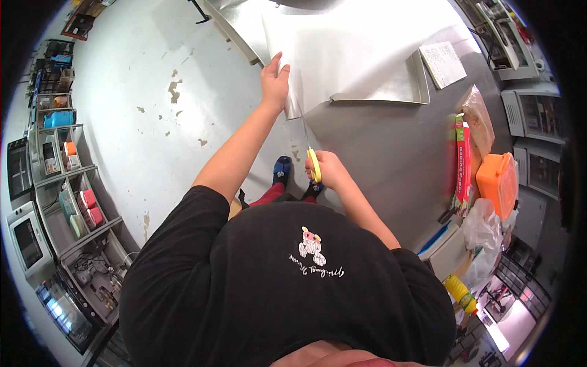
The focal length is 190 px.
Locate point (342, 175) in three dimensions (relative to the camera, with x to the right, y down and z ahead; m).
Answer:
(0.113, -0.025, 0.376)

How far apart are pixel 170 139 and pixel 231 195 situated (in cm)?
134.3

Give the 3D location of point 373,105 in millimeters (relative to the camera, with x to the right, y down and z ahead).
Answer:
(239, -228, 447)

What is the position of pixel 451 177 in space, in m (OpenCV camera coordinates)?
(0.590, -0.036, 0.480)

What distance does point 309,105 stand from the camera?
370 mm

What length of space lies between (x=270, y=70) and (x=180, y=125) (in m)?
1.240

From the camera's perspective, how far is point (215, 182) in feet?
0.998

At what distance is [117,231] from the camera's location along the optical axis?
155.9 cm

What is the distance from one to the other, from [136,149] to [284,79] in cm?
170.4

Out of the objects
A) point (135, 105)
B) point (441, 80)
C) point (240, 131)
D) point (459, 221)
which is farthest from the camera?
point (135, 105)

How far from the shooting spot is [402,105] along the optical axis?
0.438 meters

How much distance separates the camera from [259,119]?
1.125ft

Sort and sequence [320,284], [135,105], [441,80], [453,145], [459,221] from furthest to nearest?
[135,105] → [459,221] → [453,145] → [441,80] → [320,284]

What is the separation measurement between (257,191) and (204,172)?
103.7cm

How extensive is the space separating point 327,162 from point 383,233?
0.614ft

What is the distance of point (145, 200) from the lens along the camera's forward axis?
1.411m

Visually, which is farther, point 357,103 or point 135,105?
point 135,105

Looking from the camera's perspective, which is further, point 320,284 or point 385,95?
point 385,95

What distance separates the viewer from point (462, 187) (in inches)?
17.19

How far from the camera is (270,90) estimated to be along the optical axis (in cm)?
35.0

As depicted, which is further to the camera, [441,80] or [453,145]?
[453,145]

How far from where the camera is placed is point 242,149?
0.329 metres

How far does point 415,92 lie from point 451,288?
0.927 metres
